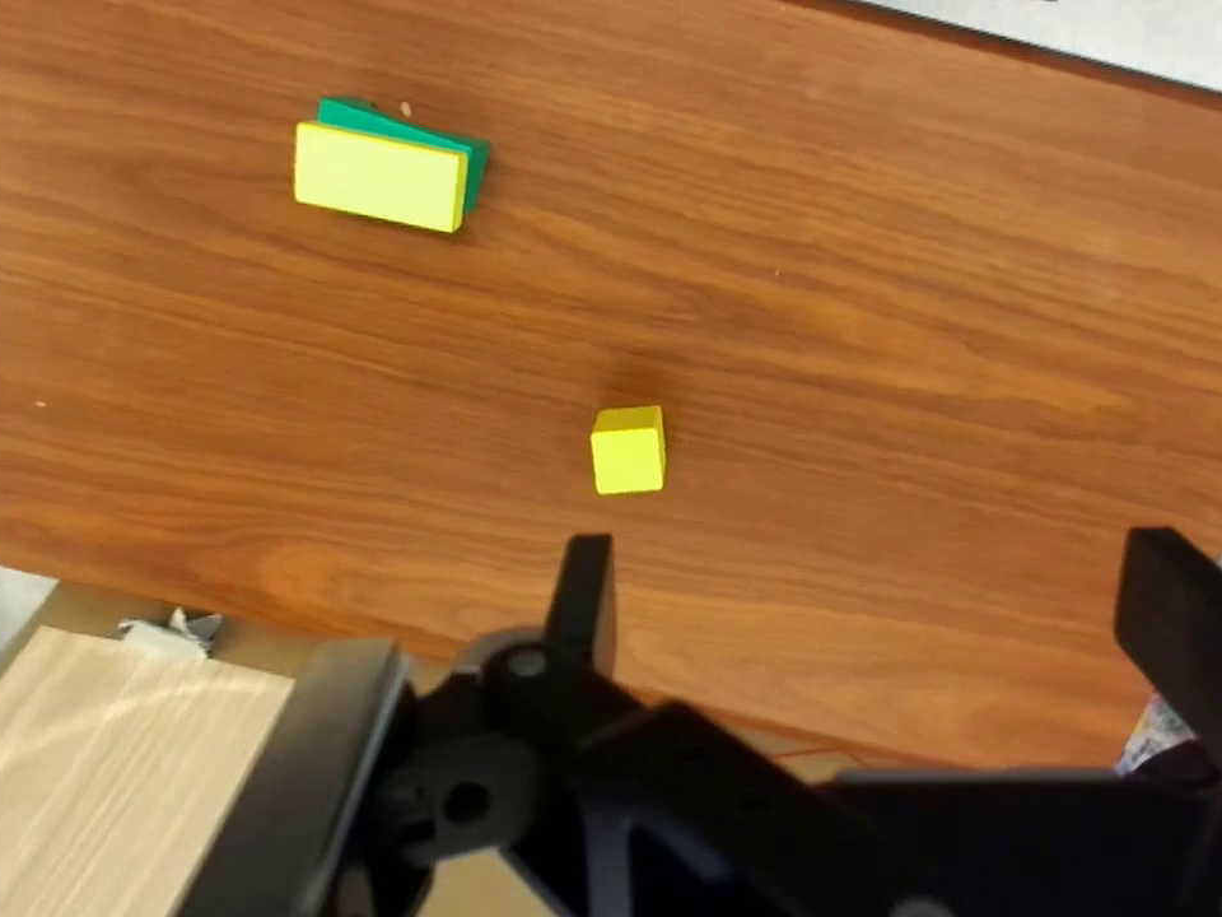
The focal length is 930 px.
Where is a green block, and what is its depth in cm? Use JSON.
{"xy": [349, 112], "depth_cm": 35.7}
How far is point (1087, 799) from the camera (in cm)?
9.3
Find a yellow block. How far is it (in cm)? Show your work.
Location: (388, 180)
Endpoints: (296, 160), (464, 194)
Apparent span = √((464 − 296)² + (194 − 160)²) = 171 px
Physical span ≈ 6.2 cm
Depth = focal length × physical span / apparent span = 930 × 6.2 / 171 = 33.7 cm
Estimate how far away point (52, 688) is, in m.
0.47
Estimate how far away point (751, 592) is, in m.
0.46
